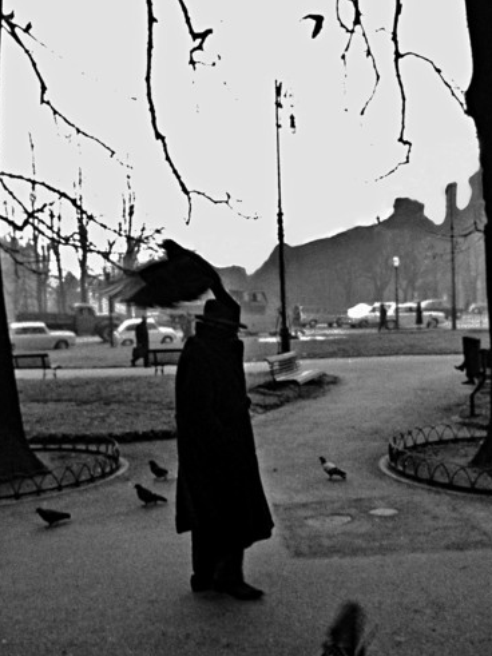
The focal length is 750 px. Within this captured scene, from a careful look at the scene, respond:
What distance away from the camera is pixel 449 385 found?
602 inches

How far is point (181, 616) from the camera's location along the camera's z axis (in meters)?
4.30

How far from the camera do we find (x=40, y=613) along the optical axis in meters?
4.45

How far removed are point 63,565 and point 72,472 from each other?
259cm

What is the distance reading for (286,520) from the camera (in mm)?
6439

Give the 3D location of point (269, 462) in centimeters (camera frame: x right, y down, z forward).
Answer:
(28, 163, 905)

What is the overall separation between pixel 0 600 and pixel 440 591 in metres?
2.75

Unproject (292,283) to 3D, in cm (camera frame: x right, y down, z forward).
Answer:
(459, -437, 7503)

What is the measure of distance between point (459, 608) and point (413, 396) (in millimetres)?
9935

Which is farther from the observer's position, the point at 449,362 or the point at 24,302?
the point at 24,302

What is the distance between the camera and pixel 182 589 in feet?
15.6

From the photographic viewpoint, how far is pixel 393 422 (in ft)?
37.4

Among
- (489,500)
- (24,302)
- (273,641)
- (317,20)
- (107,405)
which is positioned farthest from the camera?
(24,302)

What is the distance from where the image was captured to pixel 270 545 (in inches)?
223

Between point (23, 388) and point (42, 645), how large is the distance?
1468 cm

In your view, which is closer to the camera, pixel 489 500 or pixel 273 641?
pixel 273 641

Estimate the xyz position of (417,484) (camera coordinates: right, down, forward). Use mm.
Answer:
(1735, 1580, 7545)

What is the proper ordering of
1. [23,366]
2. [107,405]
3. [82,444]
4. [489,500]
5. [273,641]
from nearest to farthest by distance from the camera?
[273,641] → [489,500] → [82,444] → [107,405] → [23,366]

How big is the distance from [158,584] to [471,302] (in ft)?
240

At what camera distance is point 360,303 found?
2776 inches

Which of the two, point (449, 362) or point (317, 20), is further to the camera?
point (449, 362)

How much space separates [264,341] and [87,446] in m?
27.8

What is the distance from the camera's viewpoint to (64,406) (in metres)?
14.3
